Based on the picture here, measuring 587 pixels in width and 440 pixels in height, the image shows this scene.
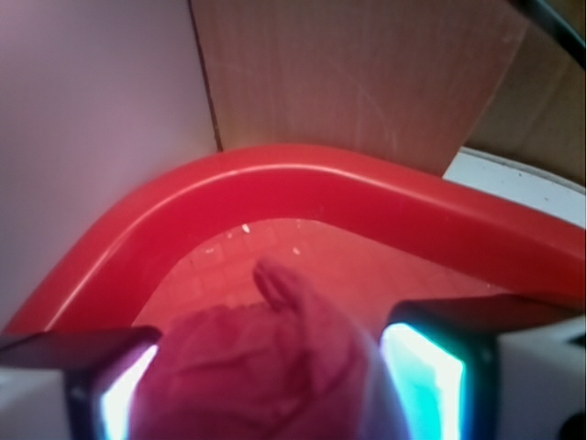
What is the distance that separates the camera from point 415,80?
6.5cm

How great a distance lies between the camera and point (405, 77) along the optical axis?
6.5 cm

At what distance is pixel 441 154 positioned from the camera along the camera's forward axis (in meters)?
0.075

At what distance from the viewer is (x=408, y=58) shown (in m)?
0.062

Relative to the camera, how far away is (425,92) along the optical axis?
66 mm
